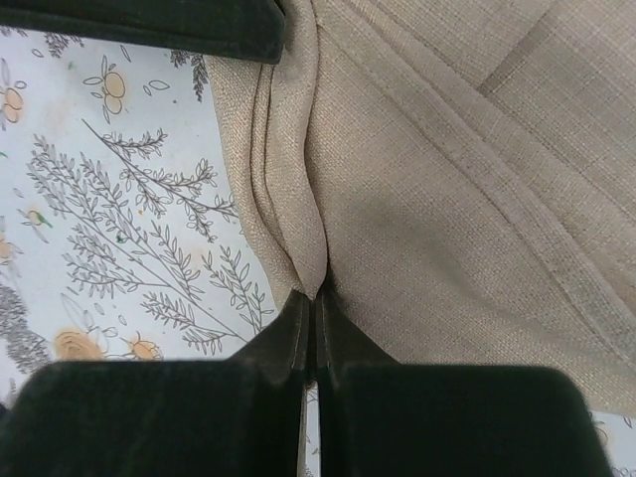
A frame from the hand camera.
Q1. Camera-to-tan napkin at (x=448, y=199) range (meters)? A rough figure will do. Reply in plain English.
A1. Maybe 0.12 meters.

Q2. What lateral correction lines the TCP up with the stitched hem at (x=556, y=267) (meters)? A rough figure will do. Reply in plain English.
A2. Best guess: 0.07 meters right.

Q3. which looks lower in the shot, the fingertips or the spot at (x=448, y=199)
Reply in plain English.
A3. The fingertips are lower in the shot.

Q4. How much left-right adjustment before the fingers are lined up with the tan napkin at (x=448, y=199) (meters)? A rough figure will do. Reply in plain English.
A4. Approximately 0.04 meters right.

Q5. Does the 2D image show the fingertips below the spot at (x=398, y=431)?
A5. No.

